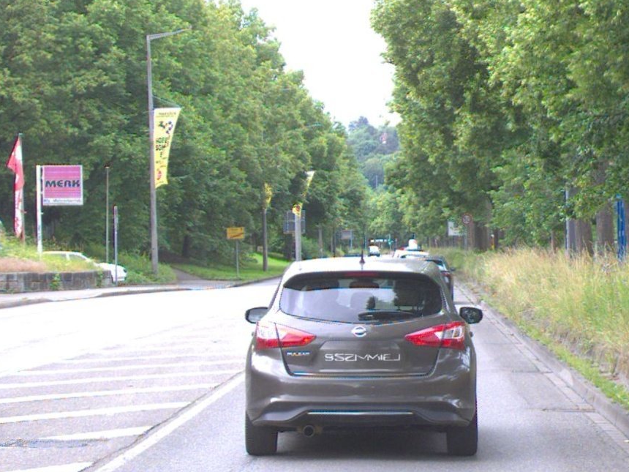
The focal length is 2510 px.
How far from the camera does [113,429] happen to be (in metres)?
21.4

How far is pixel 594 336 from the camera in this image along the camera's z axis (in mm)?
36861

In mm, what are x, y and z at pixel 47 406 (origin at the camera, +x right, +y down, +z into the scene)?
(-2617, 1664, 24685)

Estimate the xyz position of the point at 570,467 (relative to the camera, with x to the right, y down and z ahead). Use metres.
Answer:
(1.86, 1.67, 18.07)

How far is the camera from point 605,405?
25.8 metres

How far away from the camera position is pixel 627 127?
142 ft

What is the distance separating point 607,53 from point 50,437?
1950cm

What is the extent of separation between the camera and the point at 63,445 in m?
19.7

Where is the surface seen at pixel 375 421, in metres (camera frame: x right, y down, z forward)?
(0.43, 1.31, 17.75)

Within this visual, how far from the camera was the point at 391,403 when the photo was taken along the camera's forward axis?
1779 cm

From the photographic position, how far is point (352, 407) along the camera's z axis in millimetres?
17802

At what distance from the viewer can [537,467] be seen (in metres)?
18.2

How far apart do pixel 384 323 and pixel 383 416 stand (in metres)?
0.67

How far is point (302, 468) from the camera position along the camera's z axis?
1797 cm
